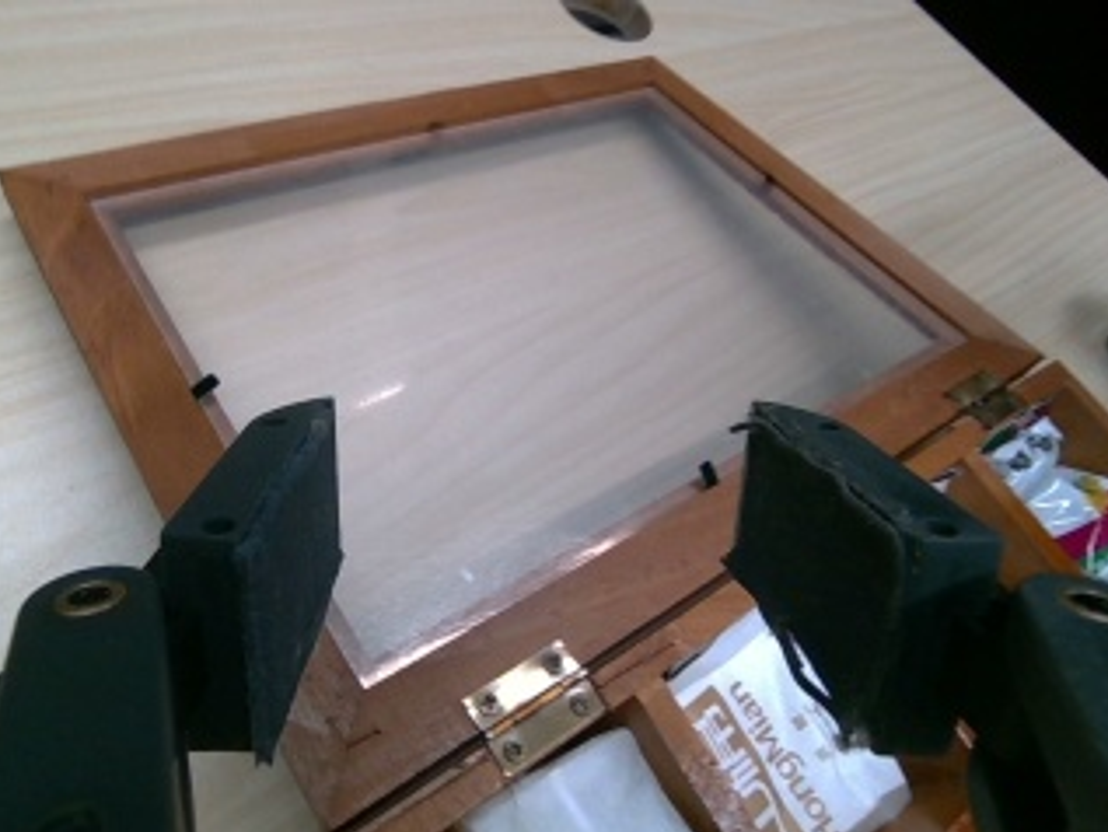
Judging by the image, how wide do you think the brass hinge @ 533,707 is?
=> 1.6 centimeters
